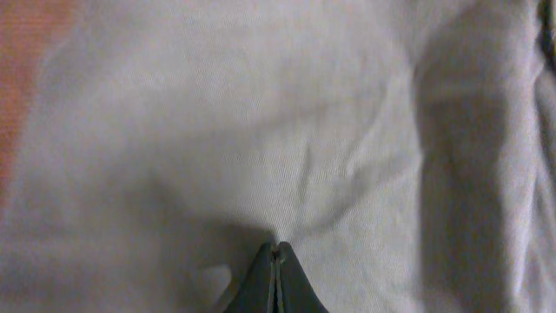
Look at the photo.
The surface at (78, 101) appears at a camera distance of 11.1 cm.
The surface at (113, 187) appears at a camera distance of 10.6 cm.
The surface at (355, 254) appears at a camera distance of 11.1 cm.
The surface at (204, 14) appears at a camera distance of 12.3 cm.
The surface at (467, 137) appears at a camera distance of 12.5 cm.
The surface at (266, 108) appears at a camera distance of 11.8 cm.
